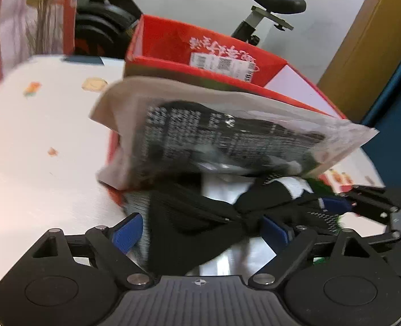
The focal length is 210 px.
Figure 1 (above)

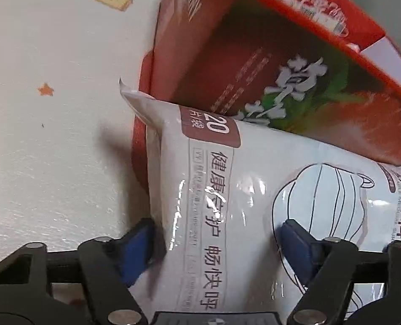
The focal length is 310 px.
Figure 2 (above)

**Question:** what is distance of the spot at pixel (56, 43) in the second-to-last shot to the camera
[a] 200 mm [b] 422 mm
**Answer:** [b] 422 mm

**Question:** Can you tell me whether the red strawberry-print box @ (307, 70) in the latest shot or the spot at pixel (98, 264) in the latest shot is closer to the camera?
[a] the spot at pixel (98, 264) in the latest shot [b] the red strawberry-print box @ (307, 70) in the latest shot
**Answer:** [a] the spot at pixel (98, 264) in the latest shot

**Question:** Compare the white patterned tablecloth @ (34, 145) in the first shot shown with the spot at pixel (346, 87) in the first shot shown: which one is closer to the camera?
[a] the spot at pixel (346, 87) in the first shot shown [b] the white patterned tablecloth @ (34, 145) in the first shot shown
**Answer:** [b] the white patterned tablecloth @ (34, 145) in the first shot shown

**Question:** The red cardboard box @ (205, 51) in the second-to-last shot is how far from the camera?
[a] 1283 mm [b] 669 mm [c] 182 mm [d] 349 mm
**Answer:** [d] 349 mm

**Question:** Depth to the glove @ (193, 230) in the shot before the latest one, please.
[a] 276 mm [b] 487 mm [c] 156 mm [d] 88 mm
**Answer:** [c] 156 mm

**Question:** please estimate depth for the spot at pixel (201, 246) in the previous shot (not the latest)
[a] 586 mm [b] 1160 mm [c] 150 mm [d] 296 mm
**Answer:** [c] 150 mm

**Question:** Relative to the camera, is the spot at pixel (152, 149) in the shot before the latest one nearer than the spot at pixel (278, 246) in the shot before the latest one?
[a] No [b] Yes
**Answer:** [a] No

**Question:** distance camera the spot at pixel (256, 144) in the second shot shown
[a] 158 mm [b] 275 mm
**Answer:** [a] 158 mm

